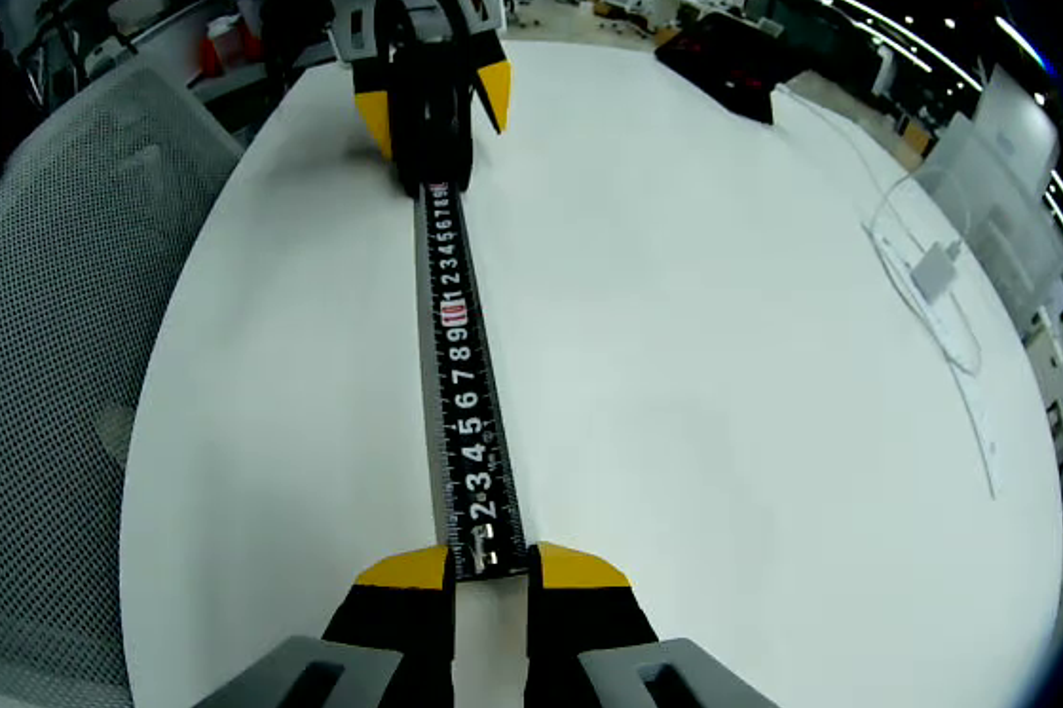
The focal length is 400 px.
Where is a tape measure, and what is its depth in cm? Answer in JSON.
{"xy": [469, 452], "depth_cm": 13.5}
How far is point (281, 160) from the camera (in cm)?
27.5
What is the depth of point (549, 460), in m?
0.143
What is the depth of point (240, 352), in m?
0.170
